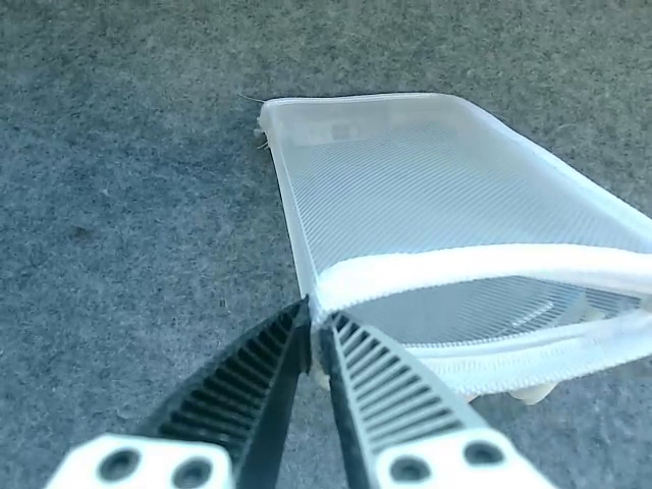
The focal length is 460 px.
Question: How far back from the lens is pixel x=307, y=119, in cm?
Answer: That's 29.0 centimeters.

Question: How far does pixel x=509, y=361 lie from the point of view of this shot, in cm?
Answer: The depth is 13.8 centimeters.

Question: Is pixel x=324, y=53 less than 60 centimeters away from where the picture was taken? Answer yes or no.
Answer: Yes.

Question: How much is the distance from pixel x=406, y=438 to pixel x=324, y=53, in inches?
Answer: Approximately 11.2 inches.

